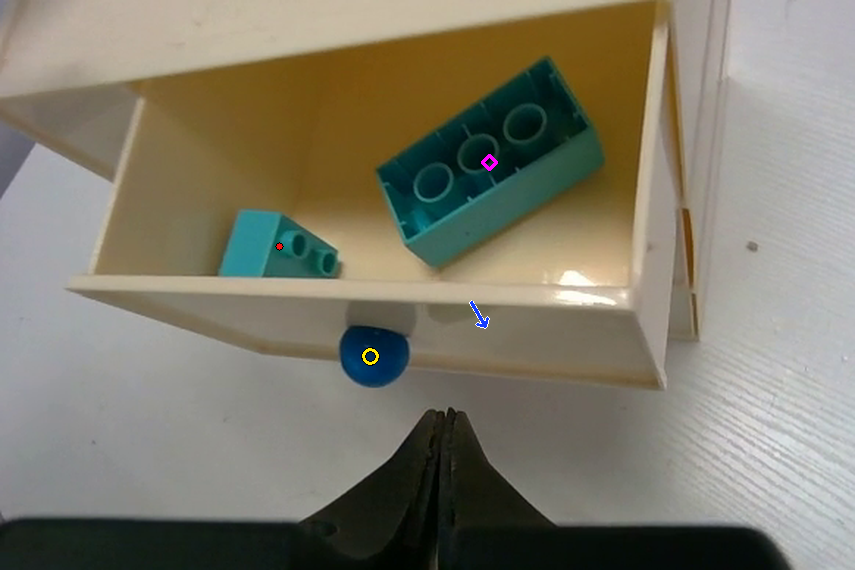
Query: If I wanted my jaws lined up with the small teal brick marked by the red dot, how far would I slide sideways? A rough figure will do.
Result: 6 cm to the left
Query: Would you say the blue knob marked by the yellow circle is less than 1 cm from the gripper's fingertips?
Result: nope
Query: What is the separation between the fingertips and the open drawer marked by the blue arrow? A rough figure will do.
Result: around 3 cm
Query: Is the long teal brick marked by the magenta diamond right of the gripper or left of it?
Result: right
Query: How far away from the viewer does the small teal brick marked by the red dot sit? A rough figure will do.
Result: around 19 cm
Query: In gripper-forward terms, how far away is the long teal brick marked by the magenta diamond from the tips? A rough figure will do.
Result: around 8 cm
